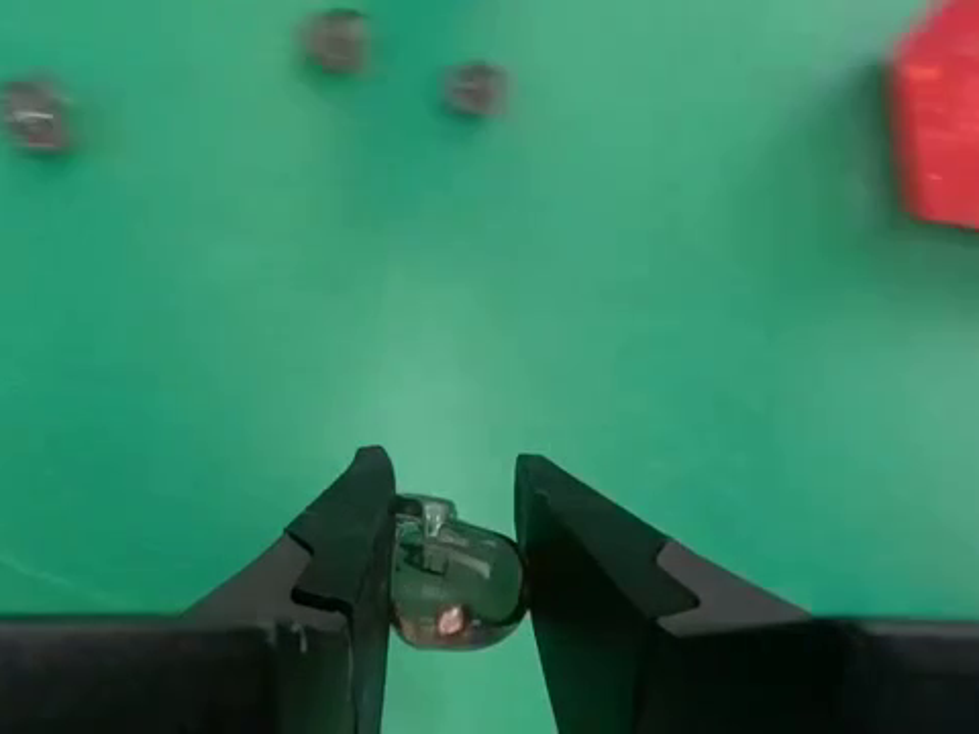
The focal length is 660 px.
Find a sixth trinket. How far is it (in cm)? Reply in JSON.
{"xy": [447, 578], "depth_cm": 9.6}
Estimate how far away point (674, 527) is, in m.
0.238
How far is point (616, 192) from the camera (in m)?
0.264
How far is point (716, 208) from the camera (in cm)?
27.4
